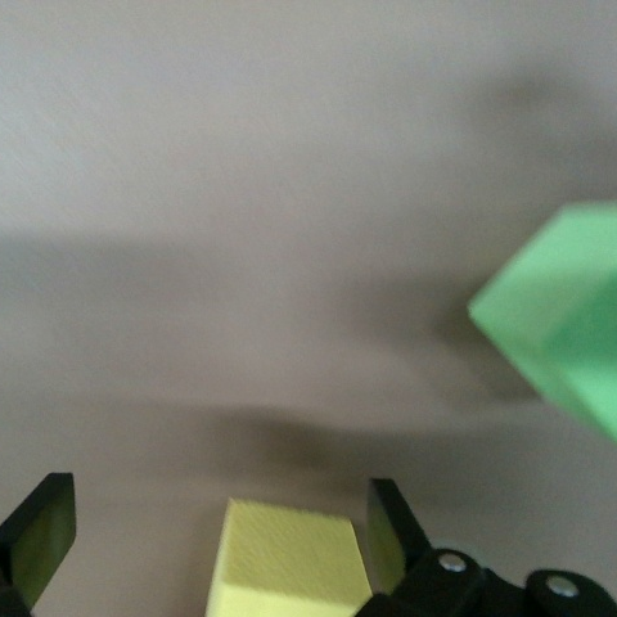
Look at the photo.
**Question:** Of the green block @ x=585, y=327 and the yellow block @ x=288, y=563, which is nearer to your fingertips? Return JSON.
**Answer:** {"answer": "yellow block"}

